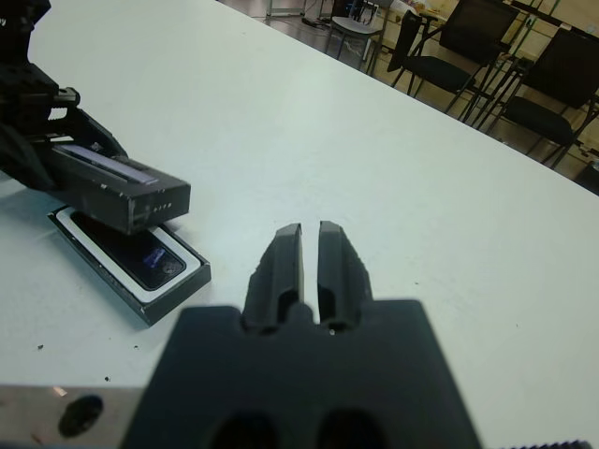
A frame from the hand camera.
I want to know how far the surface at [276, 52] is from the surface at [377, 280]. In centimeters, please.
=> 55.0 centimetres
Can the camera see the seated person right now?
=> No
